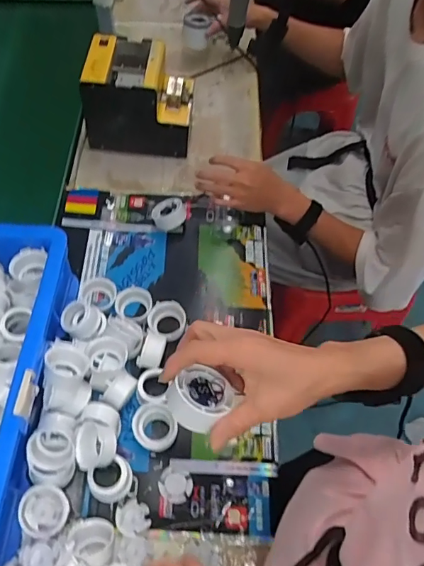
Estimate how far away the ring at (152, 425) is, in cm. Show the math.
Edge pixels: (155, 403), (155, 453)
Actual span ≈ 6.4 cm
Apparent span = 453 - 403 = 50 px
Focal length ≈ 450 px
Depth = focal length × actual span / apparent span = 450 × 6.4 / 50 = 57.6 cm
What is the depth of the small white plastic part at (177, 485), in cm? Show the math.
Edge pixels: (170, 466), (170, 503)
Actual span ≈ 4.6 cm
Apparent span = 503 - 466 = 37 px
Depth = focal length × actual span / apparent span = 450 × 4.6 / 37 = 55.9 cm
